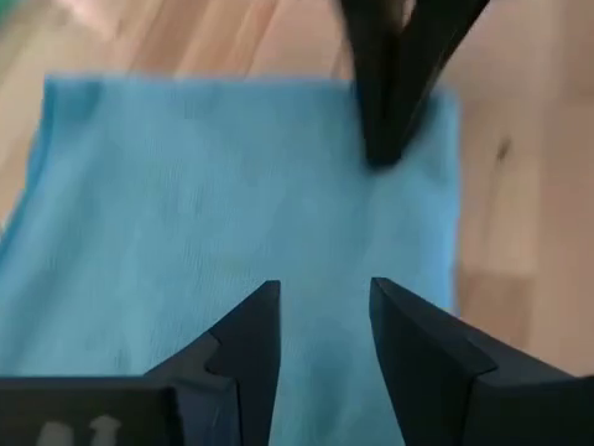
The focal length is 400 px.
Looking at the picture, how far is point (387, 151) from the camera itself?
14.8 cm

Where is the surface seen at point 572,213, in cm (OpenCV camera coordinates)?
(9.6, -0.3, 14.1)

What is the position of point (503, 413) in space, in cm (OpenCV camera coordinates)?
(2.6, 2.4, 5.0)

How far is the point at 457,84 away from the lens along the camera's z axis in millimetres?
175

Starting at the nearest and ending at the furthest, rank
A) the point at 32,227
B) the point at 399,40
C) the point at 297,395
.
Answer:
the point at 297,395 → the point at 399,40 → the point at 32,227

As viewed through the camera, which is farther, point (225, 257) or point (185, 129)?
point (185, 129)

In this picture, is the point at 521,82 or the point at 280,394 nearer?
the point at 280,394

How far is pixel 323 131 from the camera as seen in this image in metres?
0.159

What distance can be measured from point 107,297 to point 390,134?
0.123m

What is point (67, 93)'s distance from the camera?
185 millimetres

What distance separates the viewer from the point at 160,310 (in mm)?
145

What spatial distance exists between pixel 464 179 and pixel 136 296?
0.133 m

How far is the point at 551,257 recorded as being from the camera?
0.449 ft

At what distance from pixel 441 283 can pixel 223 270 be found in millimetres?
75

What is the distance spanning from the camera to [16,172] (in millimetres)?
217

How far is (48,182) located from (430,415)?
0.178 metres

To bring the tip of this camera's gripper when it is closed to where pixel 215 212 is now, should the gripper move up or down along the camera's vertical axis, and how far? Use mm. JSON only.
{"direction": "up", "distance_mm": 24}

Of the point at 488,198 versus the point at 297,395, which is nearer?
the point at 297,395

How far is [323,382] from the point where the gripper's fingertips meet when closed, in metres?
0.032

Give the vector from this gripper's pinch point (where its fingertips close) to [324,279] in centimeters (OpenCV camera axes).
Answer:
(0.2, -0.1, 2.7)

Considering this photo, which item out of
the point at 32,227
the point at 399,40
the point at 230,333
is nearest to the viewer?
the point at 230,333

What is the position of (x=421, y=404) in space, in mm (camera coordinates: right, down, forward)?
(23, 34, 74)

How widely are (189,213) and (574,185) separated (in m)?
0.143

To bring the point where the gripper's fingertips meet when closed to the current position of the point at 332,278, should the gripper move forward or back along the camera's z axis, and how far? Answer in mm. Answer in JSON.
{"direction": "forward", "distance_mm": 27}

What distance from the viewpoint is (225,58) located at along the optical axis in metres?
0.216

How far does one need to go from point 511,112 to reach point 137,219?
158 mm

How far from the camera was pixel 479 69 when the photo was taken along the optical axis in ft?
0.577
